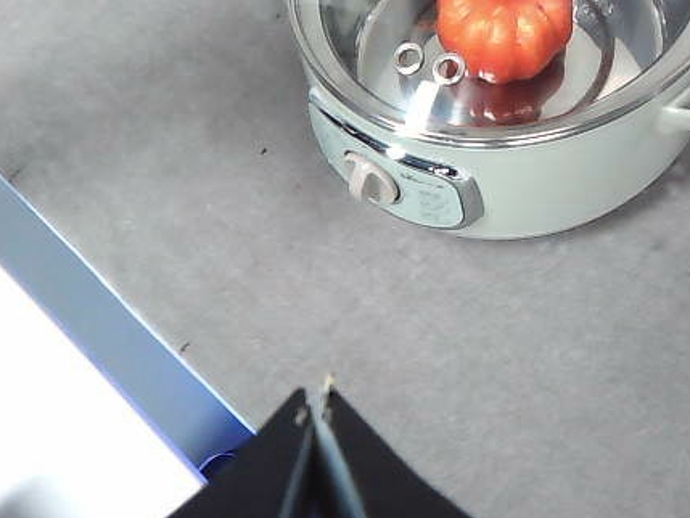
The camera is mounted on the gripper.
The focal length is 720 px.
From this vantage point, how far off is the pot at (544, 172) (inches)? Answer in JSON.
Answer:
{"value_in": 14.9}
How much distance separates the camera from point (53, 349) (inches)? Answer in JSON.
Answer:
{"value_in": 20.3}
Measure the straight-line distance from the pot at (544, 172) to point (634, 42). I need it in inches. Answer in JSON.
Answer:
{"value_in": 6.3}
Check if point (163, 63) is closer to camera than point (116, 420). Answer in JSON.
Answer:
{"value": false}
